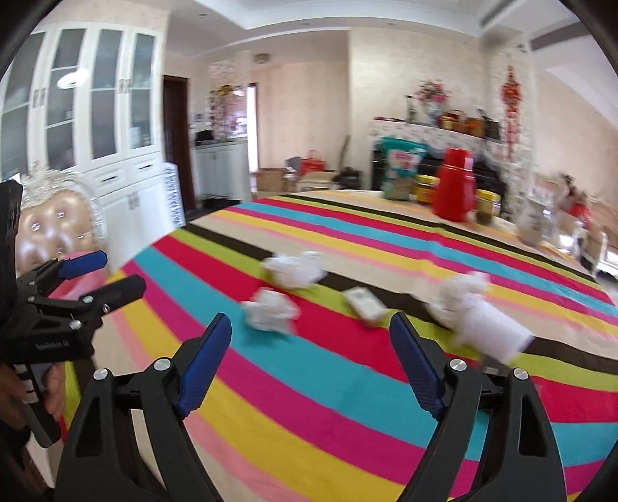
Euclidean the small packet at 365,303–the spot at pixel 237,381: 19 cm
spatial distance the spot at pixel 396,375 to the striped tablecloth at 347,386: 6 cm
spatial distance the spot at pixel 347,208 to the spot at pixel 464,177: 40 cm
